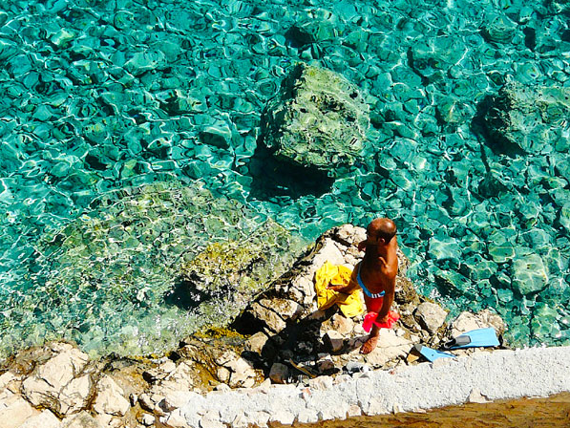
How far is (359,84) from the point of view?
1052 cm

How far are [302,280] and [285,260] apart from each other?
114 cm

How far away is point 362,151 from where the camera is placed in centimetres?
983

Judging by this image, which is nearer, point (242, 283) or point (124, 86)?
point (242, 283)

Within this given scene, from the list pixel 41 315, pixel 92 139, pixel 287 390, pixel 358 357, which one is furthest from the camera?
pixel 92 139

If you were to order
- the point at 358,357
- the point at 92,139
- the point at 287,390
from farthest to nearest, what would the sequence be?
the point at 92,139, the point at 358,357, the point at 287,390

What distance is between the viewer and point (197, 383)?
697cm

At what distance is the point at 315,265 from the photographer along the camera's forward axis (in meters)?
7.80

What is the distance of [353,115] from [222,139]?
1913 millimetres

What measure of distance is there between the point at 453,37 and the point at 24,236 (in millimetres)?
7187

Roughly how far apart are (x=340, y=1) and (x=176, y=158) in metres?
4.03

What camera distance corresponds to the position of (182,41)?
10.8 meters

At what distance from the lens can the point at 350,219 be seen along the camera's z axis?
9.38 metres

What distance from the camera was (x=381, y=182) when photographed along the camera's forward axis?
31.8 ft

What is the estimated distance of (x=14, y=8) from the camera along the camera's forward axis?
11.0 meters

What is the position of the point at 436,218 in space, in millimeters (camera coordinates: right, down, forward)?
(2095, 59, 9422)

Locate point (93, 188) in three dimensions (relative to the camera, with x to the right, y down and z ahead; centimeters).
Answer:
(-260, -35, 944)

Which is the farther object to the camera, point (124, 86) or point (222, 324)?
point (124, 86)

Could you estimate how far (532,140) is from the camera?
33.4 ft

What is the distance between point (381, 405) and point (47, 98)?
7.49 metres

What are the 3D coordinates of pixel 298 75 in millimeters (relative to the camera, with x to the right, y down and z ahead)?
(196, -2012, 9989)

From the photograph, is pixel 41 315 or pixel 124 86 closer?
pixel 41 315

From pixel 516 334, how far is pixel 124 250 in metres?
5.07
